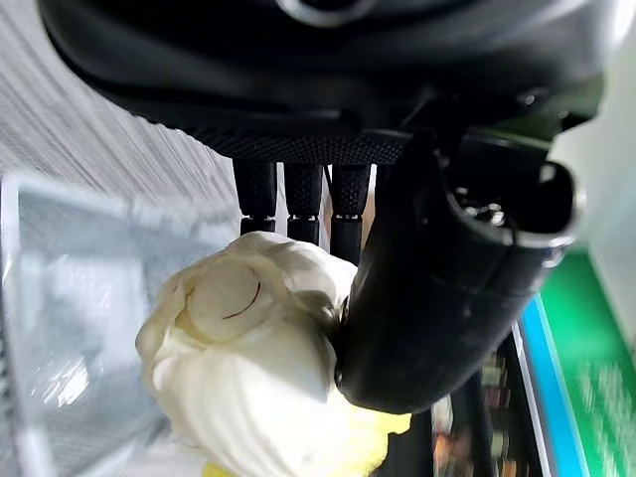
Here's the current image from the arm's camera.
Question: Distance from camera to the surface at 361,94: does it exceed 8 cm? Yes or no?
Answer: No.

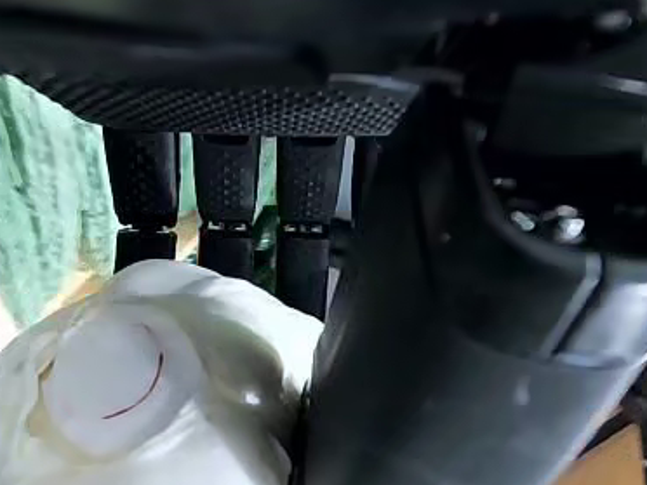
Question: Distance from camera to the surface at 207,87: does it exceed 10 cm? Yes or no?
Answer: No.

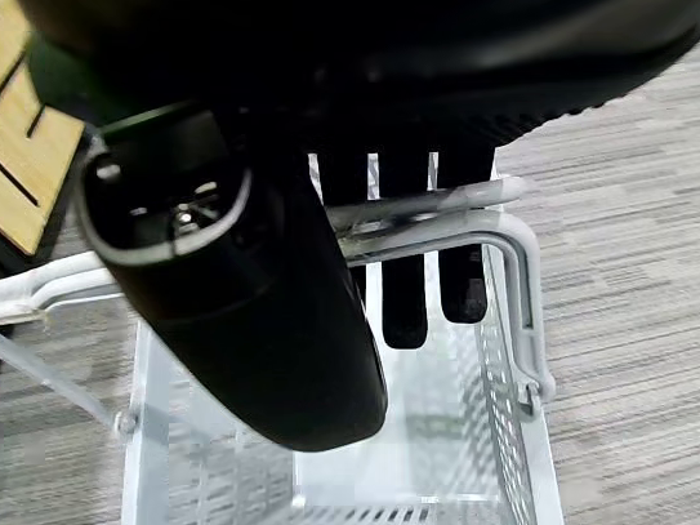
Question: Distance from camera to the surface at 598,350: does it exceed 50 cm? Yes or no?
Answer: Yes.

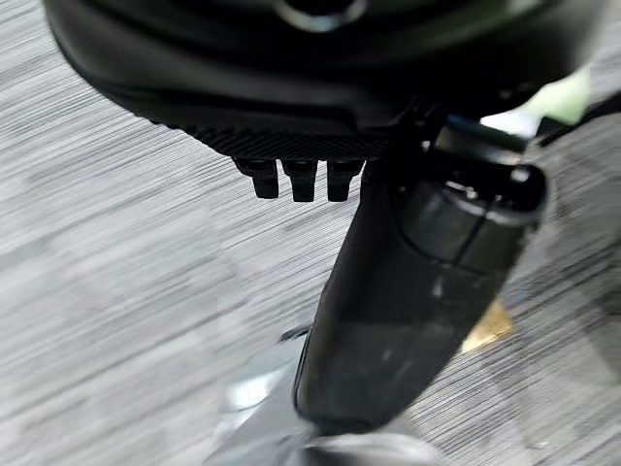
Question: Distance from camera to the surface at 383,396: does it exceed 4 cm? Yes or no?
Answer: Yes.

